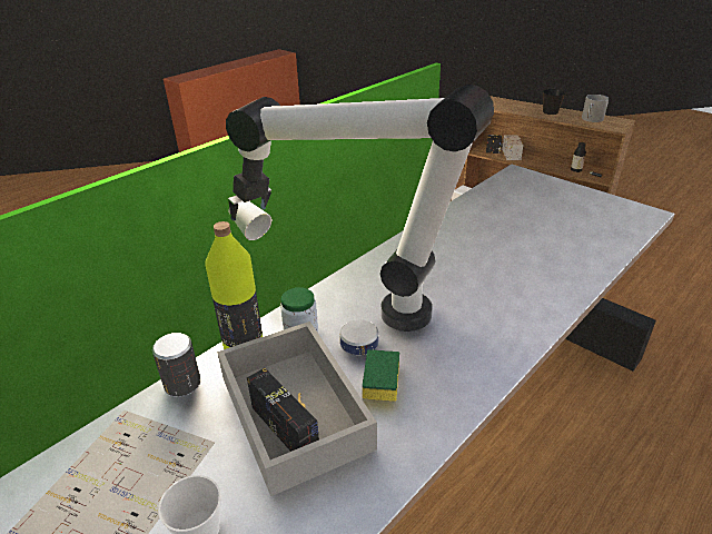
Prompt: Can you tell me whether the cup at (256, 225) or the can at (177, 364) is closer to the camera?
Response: The can

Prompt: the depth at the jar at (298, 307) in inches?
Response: Around 45.9 inches

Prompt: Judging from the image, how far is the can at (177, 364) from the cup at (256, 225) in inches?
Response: Around 18.3 inches

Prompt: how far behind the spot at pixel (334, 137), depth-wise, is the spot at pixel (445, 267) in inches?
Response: Around 14.1 inches

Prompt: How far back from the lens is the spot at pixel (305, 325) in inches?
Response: Around 45.4 inches

